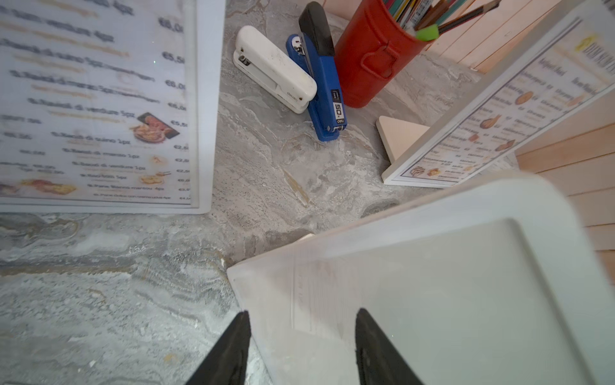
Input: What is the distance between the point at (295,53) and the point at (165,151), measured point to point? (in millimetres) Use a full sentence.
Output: The direct distance between the point at (295,53) and the point at (165,151) works out to 236 mm.
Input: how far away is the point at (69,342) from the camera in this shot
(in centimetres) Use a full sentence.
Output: The point at (69,342) sits 15.9 cm from the camera.
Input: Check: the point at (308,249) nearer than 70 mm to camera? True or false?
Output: False.
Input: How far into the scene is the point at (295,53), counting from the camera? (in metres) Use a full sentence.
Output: The point at (295,53) is at a depth of 0.295 m.
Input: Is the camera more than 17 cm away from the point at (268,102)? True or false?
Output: True.
